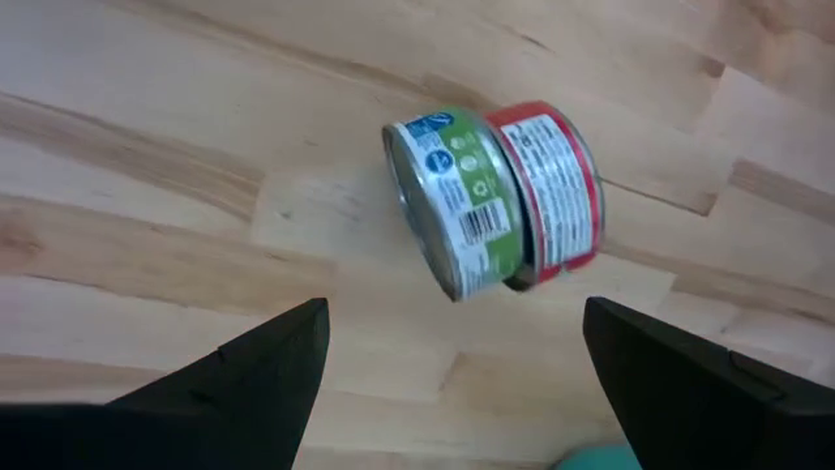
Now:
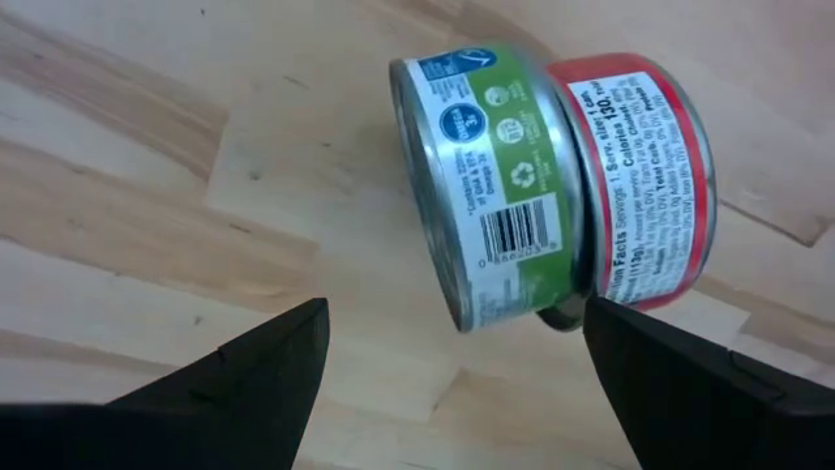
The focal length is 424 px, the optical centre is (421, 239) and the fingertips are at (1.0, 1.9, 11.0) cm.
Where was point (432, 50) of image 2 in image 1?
[409, 113]
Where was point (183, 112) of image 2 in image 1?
[231, 175]
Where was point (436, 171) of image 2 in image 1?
[427, 193]
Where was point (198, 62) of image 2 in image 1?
[242, 138]
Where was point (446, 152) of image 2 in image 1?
[432, 180]
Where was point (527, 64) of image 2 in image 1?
[473, 119]
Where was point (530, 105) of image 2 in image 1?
[478, 145]
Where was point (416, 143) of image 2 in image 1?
[410, 178]
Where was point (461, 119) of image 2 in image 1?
[438, 159]
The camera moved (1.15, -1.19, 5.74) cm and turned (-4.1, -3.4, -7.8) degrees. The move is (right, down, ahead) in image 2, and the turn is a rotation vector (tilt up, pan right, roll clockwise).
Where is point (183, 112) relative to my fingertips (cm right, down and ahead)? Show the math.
Match in image 1: (231, 175)
Lens distortion: small
Corrected for the turn = (231, 175) rotated by (4.1, 3.4, 7.8) degrees = (270, 122)
Shift in x = 270 - 183 = 87 px
Pixels from centre = 270 - 421 = -151 px
Depth = (focal length * move right - pixels from centre * move ahead) / shift = (424 * 1.15 - (-151) * 5.74) / 87 = (487.6 - (-866.74)) / 87 = 1354.34 / 87 = 15.6 cm
Right of the camera = (x - centre x) * depth / focal length = (183 - 421) * 15.6 / 424 = -8.8 cm
Down from the camera = (y - centre y) * depth / focal length = (112 - 239) * 15.6 / 424 = -4.7 cm
Offset = (right, down, depth) - fingertips = (-8.8, -4.7, 15.6) - (1.0, 1.9, 11.0) = (-9.8, -6.6, 4.6) cm
Between the fingers? no
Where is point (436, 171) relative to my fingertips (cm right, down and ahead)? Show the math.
Match in image 1: (427, 193)
Lens distortion: small
Corrected for the turn = (427, 193) rotated by (4.1, 3.4, 7.8) degrees = (461, 165)
Shift in x = 461 - 436 = 25 px
Pixels from centre = 461 - 421 = 40 px
Depth = (focal length * move right - pixels from centre * move ahead) / shift = (424 * 1.15 - 40 * 5.74) / 25 = (487.6 - 229.6) / 25 = 258 / 25 = 10.3 cm
Right of the camera = (x - centre x) * depth / focal length = (436 - 421) * 10.3 / 424 = 0.4 cm
Down from the camera = (y - centre y) * depth / focal length = (171 - 239) * 10.3 / 424 = -1.7 cm
Offset = (right, down, depth) - fingertips = (0.4, -1.7, 10.3) - (1.0, 1.9, 11.0) = (-0.6, -3.6, -0.7) cm
Between the fingers? no
